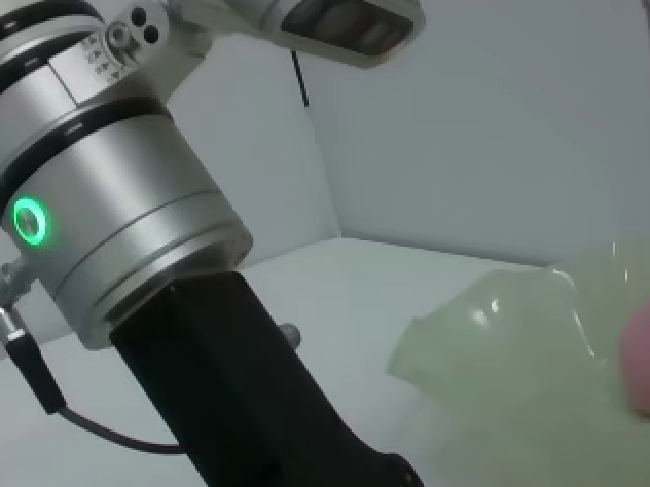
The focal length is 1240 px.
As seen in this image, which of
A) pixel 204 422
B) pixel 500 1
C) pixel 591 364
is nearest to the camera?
pixel 204 422

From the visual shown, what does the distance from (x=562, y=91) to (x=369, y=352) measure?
20.3 cm

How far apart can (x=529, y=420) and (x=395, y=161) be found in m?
0.420

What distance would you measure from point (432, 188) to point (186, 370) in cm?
63.6

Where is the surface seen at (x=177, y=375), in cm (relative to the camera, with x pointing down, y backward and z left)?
(3.4, -32.3, 3.8)

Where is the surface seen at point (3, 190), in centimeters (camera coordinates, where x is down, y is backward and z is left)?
(-1.4, -33.8, 8.6)

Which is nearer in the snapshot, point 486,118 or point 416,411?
point 416,411

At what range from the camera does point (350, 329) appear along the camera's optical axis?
0.822m

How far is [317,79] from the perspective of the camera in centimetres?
103.4

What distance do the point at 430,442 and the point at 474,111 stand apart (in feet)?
1.065

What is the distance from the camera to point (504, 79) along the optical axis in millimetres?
826

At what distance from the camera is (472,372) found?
60.0 centimetres

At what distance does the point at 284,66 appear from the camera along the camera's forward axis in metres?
1.053

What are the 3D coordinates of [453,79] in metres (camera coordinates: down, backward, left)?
(-0.115, -0.875, -0.090)

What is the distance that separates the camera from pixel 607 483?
0.519 m

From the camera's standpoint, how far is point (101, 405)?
0.783 m

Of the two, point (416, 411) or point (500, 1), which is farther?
point (500, 1)

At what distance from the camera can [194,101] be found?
102.0 cm

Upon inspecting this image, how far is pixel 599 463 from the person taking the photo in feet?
1.756

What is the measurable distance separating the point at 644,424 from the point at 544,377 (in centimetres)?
6.8

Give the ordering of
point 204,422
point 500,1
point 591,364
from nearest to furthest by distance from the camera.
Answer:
point 204,422
point 591,364
point 500,1

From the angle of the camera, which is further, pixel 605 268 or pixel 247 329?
pixel 605 268

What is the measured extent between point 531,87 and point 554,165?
53mm
